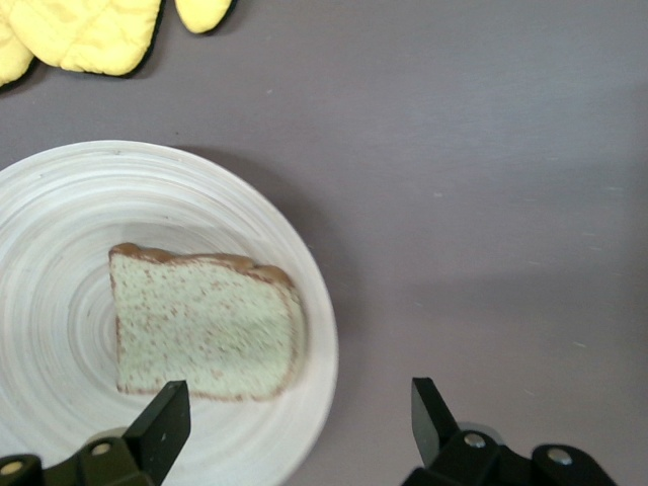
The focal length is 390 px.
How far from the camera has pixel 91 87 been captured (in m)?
0.294

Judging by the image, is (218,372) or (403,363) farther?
(403,363)

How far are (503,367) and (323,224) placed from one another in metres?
0.192

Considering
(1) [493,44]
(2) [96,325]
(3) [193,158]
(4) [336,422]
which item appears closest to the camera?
(3) [193,158]

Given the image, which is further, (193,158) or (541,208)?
(541,208)

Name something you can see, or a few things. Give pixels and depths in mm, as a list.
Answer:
- bread (201, 325): 281 mm

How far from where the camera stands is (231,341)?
281 mm

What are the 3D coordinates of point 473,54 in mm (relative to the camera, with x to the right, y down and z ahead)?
(106, -138, 282)

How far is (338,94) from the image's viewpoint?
0.290m

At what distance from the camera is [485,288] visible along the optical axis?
31.3cm

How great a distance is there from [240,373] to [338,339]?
85mm

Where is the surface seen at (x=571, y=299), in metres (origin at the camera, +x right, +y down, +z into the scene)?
(0.197, 0.044, 0.312)

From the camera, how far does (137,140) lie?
0.984ft

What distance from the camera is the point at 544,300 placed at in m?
0.313

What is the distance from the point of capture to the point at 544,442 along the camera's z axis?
33.6 cm

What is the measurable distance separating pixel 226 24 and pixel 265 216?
146 millimetres

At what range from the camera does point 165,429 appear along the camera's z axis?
0.418 feet

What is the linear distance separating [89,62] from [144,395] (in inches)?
9.64
